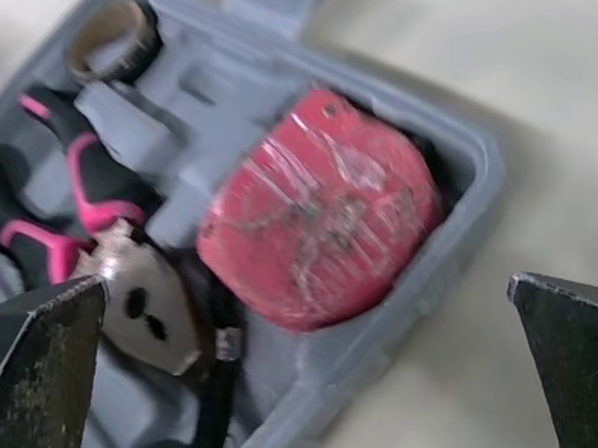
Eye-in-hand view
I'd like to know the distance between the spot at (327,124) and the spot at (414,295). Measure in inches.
Somewhere around 2 inches.
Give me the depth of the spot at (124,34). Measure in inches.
Roughly 9 inches.
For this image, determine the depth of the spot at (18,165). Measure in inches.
Maybe 9 inches.
